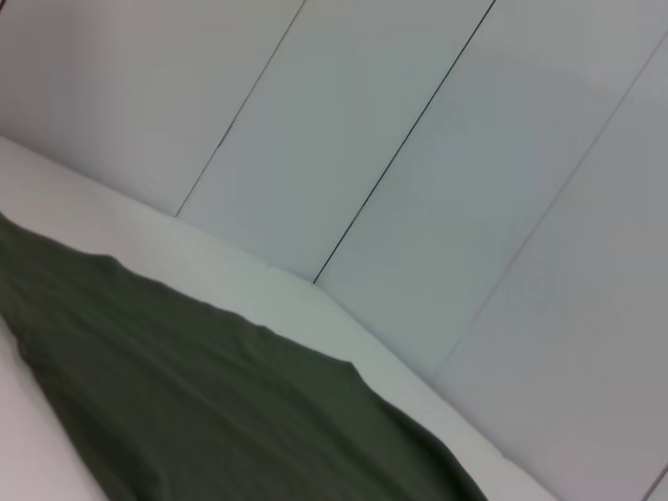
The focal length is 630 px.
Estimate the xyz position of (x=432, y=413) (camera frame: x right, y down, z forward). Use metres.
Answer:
(0.161, 0.243, 0.976)

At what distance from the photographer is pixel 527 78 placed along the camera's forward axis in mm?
1258

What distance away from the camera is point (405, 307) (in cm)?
127.5

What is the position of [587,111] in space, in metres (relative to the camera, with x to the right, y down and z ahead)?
(0.468, -0.260, 1.155)

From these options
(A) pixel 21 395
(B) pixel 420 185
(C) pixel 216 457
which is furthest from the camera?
(B) pixel 420 185

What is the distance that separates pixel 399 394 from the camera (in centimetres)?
95.8

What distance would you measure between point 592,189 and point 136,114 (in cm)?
78.4

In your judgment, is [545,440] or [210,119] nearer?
[545,440]

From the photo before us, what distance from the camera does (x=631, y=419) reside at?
0.934m

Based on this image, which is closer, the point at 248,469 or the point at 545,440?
the point at 248,469

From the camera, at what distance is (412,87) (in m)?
1.357

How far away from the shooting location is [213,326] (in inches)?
27.59

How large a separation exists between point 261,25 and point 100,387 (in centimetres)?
84.2

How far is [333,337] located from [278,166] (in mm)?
394

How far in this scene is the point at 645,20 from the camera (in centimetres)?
113.3

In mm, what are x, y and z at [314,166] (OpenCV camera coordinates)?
(-26, -184, 1313)

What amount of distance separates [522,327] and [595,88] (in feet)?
1.494

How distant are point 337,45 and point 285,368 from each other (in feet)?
2.383

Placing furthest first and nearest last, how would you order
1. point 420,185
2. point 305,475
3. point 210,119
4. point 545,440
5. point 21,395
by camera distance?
point 420,185
point 210,119
point 545,440
point 305,475
point 21,395

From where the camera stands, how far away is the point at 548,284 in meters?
1.094

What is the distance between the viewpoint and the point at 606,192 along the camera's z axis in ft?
3.551

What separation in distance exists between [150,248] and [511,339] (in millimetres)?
625

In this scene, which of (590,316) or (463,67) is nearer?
(590,316)
